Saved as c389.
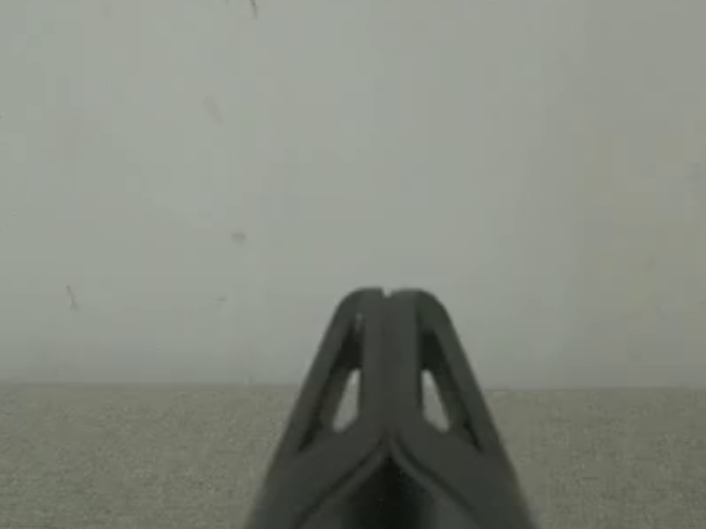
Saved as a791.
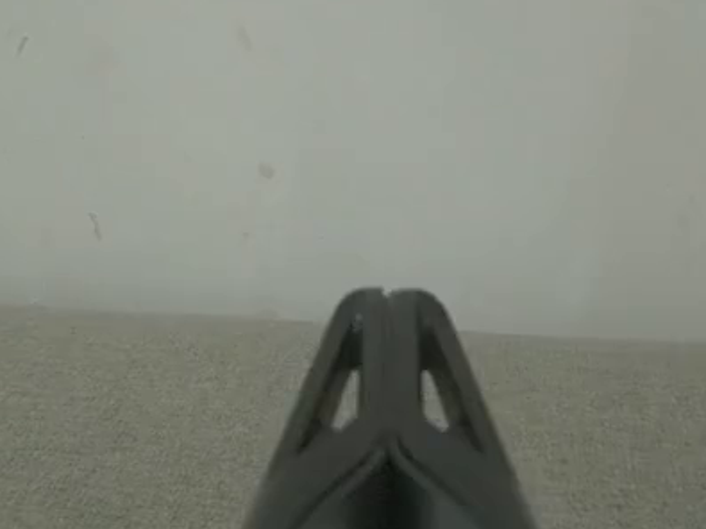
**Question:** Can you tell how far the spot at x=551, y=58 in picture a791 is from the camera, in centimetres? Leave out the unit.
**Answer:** 50.5

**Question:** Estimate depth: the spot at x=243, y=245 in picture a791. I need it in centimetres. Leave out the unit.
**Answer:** 60.1

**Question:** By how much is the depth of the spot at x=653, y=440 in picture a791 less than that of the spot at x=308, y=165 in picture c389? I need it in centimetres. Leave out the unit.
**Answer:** 16.8

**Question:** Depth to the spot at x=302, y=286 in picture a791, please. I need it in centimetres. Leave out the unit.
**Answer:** 61.1

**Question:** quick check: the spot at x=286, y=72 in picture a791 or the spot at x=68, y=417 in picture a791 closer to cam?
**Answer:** spot at x=68, y=417 in picture a791

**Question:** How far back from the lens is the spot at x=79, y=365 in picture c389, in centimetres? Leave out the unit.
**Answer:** 64.3

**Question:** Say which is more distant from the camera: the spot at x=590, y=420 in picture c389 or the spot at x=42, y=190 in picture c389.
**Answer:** spot at x=42, y=190 in picture c389

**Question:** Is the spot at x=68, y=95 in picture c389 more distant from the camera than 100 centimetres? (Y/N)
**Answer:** N

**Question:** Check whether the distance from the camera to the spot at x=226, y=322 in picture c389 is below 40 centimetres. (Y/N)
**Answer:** N

